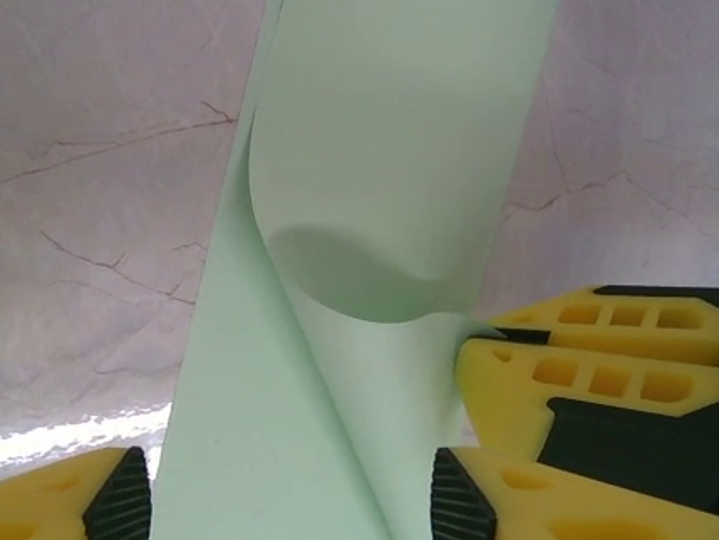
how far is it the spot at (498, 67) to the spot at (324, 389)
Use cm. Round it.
About 10 cm
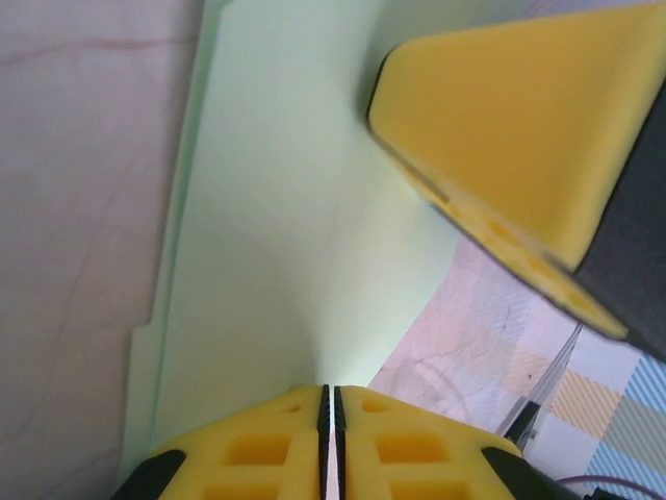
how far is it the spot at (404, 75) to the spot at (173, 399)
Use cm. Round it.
About 6 cm
